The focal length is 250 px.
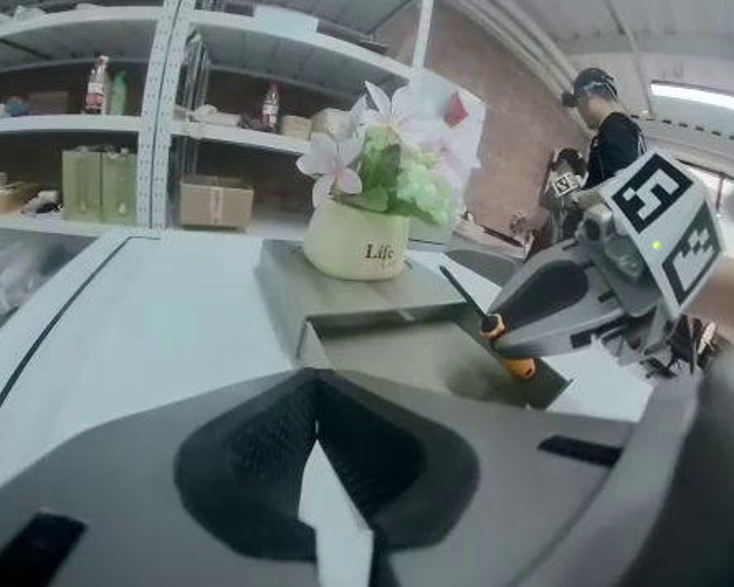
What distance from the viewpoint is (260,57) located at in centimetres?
76.1

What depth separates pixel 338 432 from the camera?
0.10 metres

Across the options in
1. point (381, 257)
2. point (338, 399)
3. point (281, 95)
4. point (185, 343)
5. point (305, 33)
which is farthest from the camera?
point (281, 95)

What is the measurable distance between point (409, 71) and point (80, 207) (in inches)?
58.42

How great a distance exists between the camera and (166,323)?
0.19 m

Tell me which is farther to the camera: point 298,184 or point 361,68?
point 298,184

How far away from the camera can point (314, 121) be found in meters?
0.89

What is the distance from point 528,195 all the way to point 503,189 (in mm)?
535

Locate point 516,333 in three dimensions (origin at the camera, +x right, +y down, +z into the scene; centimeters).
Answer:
(12.0, 3.4, 19.6)

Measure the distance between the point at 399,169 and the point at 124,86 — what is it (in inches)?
51.52

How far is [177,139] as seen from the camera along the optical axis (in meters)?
0.94

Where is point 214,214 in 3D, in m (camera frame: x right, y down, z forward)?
(-0.576, -0.294, 0.795)

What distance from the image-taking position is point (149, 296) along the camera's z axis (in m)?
0.20

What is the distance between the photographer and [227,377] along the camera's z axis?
0.564ft

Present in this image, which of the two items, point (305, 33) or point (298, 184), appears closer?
point (305, 33)

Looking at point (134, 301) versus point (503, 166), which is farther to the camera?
point (503, 166)

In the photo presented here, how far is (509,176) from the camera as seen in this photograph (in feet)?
7.79

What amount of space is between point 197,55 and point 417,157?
153.8 cm

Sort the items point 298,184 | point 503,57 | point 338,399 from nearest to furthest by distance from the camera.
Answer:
1. point 338,399
2. point 298,184
3. point 503,57

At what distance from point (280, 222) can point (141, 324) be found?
3.696ft

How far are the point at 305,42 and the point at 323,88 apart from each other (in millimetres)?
647

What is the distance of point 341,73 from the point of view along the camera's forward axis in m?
0.92

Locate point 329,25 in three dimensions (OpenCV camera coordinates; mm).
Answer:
(-124, -1558, 960)
